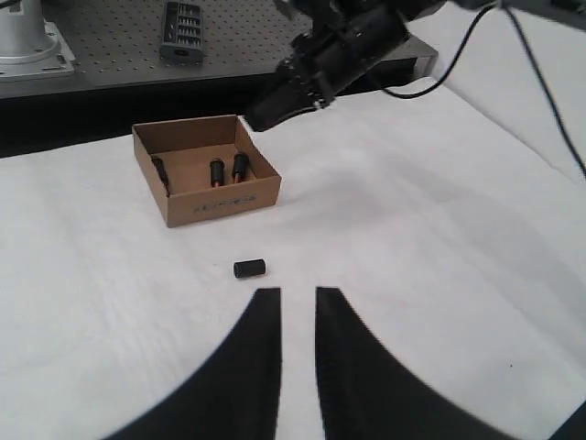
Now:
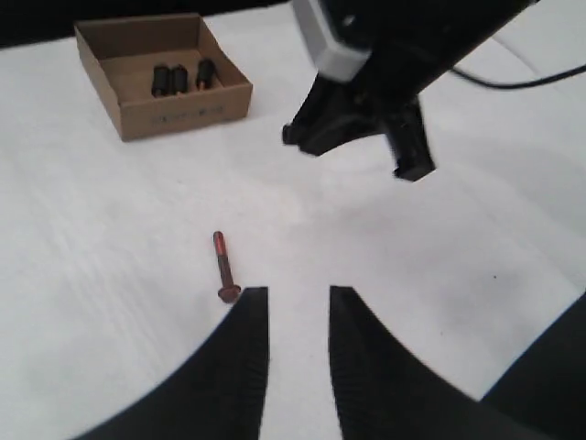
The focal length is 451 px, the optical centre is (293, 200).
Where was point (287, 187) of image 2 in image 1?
[311, 270]
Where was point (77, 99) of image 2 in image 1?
[130, 190]
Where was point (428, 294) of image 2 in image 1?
[444, 378]
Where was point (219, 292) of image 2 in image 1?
hidden
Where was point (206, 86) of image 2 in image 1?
[241, 178]
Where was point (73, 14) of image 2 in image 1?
[130, 116]
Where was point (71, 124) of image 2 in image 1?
[125, 212]
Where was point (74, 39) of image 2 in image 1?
[131, 137]
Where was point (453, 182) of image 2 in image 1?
[467, 268]
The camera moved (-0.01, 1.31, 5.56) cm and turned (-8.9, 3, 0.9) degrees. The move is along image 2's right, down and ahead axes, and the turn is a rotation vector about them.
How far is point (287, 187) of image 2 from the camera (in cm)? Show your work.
Same point in image 1: (311, 270)
Lens distortion: small
With the camera's turn undone = (311, 270) rotated by (8.9, -3, -0.9) degrees = (288, 199)
Parallax in y = 199 - 187 = 12 px
Pixels from centre = 199 - 200 = -1 px
Depth = (focal length · move down - pixels from centre · move ahead) / parallax = (451 · 1.31 - (-1) · 5.56) / 12 = (590.81 - (-5.56)) / 12 = 596.37 / 12 = 49.7 cm
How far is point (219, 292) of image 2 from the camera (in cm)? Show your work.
Same point in image 1: hidden, so can't triangulate
Depth ≈ 38.7 cm
